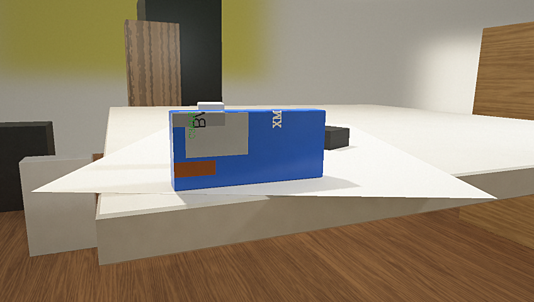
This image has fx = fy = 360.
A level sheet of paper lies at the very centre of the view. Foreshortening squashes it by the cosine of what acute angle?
Roughly 79°
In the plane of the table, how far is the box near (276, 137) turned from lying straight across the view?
Roughly 22°
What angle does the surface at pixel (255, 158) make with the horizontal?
Roughly 90°
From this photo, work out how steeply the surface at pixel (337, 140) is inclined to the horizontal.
Roughly 90°
